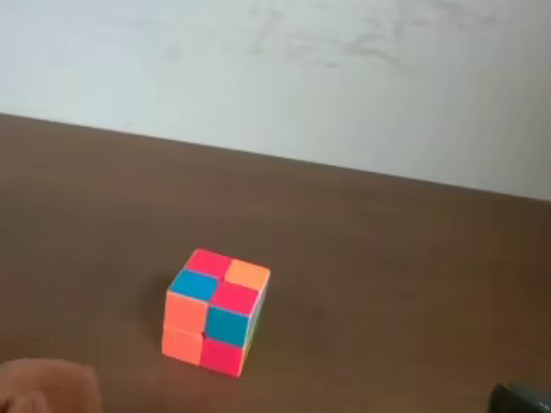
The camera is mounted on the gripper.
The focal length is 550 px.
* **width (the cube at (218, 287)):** 5.1 centimeters
